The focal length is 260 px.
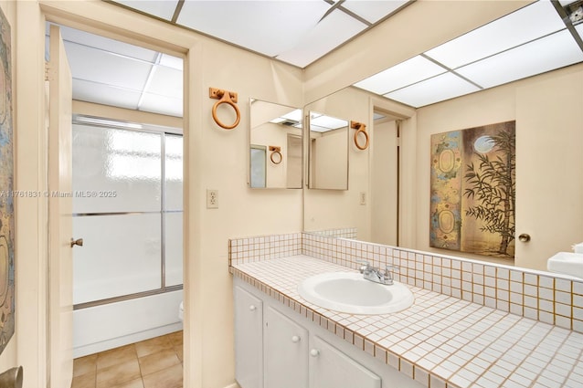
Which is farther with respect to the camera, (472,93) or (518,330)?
(472,93)

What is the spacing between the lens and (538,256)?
93 cm

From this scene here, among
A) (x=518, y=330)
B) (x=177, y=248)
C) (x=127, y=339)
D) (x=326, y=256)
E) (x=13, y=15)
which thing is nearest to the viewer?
(x=518, y=330)

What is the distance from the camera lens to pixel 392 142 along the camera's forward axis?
141 cm

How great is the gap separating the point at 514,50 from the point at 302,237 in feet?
4.80

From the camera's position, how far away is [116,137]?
8.79ft

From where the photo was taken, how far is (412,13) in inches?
50.8

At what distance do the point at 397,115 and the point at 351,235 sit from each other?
728 mm

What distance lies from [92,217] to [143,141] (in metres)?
0.91

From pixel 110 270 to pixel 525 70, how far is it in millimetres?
3437

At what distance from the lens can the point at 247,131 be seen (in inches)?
65.0

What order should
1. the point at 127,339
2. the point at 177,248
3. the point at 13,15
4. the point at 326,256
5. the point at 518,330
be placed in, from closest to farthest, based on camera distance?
the point at 518,330 < the point at 13,15 < the point at 326,256 < the point at 127,339 < the point at 177,248

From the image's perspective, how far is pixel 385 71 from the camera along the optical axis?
4.59 ft

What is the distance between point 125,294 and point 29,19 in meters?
2.37

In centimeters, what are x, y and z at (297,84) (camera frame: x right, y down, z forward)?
(4, -80, 190)

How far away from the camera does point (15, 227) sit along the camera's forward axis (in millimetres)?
1053

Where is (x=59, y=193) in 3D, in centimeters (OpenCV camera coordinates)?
(-115, 0, 130)

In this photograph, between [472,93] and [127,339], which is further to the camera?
[127,339]

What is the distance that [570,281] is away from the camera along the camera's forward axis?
835 mm

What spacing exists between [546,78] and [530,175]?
34cm

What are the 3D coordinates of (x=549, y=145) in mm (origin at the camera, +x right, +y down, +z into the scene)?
(883, -166, 895)

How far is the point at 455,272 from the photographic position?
3.57 feet

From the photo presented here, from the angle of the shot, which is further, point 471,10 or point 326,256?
point 326,256
